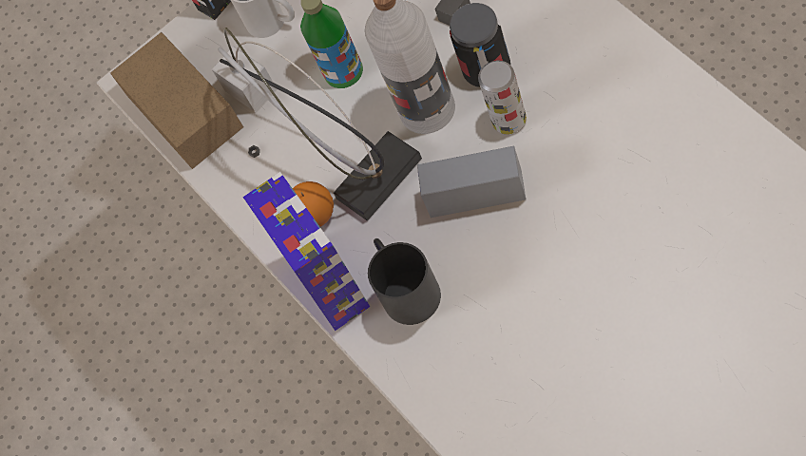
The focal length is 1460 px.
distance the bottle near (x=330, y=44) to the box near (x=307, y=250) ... 1.3 ft
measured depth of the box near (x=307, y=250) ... 6.4 ft
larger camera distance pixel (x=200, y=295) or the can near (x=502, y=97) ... Pixel (x=200, y=295)
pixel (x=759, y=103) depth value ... 10.1 ft
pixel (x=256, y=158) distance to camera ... 7.5 ft
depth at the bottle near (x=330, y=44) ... 7.2 ft
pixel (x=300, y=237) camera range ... 6.4 ft
